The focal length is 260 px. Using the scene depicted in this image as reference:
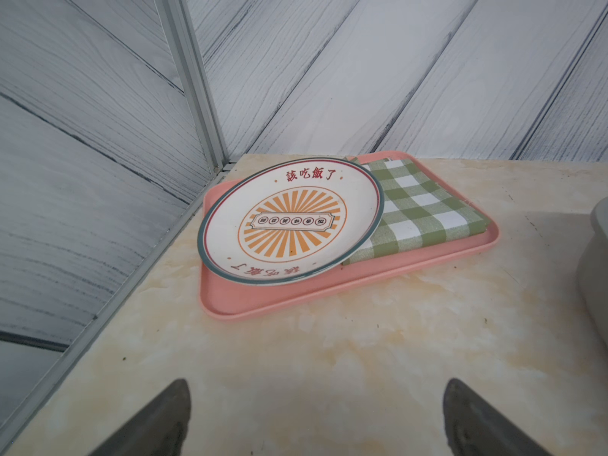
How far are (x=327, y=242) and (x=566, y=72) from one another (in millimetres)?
375

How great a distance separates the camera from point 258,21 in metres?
0.36

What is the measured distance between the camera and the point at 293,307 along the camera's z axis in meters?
0.22

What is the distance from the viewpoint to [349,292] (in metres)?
0.23

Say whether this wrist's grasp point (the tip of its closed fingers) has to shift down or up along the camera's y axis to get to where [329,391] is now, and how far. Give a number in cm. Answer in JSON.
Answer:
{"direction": "down", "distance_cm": 5.0}

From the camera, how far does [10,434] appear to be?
0.18 meters

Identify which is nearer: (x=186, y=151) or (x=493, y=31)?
(x=493, y=31)

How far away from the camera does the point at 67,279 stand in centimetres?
25.8

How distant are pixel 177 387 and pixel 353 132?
0.42 meters

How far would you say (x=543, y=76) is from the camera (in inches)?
13.04

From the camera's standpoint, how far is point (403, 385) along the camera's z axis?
0.17m

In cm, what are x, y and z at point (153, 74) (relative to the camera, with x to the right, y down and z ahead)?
(-20.1, -19.1, 35.3)

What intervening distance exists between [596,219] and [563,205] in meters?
0.14

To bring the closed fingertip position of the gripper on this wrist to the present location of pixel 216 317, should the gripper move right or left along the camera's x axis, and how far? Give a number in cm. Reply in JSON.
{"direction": "left", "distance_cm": 7.0}

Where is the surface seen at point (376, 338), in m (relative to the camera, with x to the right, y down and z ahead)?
(0.056, 0.080, 0.194)

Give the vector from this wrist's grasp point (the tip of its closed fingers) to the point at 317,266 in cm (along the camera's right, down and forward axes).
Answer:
(0.9, -2.5, 11.0)

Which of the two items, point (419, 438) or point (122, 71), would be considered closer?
point (419, 438)

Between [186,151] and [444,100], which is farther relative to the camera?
[186,151]

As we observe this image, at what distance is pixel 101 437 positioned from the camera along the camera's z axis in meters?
0.16

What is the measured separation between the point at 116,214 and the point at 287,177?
8.26 inches

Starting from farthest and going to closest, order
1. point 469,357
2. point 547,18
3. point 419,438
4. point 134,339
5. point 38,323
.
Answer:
point 547,18 > point 38,323 > point 134,339 > point 469,357 > point 419,438

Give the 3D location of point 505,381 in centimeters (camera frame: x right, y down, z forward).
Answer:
(13.6, 9.7, 16.6)

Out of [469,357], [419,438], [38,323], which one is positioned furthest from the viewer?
[38,323]

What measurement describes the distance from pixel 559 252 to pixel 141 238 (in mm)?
472

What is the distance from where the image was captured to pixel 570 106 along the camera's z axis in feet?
1.12

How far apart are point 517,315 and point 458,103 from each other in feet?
0.96

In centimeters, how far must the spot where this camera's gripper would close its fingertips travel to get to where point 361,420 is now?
9.3
